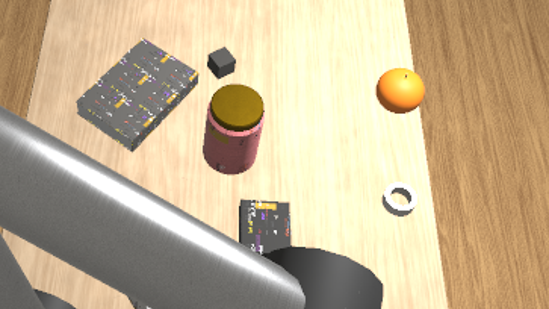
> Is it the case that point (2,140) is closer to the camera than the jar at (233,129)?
yes
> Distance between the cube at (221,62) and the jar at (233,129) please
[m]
0.22
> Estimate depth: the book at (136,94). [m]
1.33
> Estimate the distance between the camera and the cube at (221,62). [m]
1.39
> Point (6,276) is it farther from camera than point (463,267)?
no
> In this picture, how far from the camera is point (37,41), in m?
2.23
